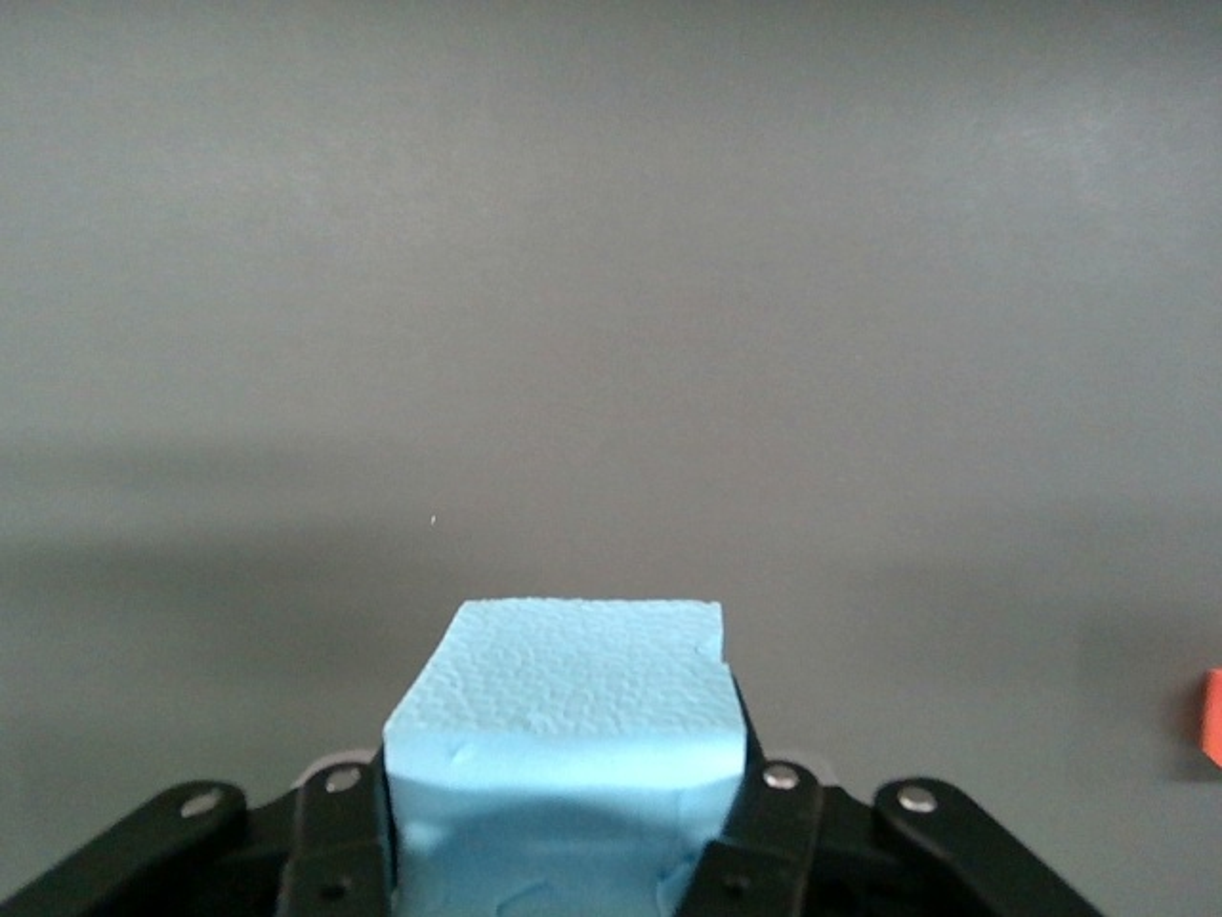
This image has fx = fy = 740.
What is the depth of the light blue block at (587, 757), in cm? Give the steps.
Physical span ≈ 5.4 cm
Opposite edges: (386, 757), (743, 757)
Span in pixels = 743 - 386 = 357 px
Depth = focal length * physical span / span in pixels = 740 * 5.4 / 357 = 11.2 cm
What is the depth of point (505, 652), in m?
0.136
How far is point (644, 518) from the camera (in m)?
0.507
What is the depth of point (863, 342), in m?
0.472
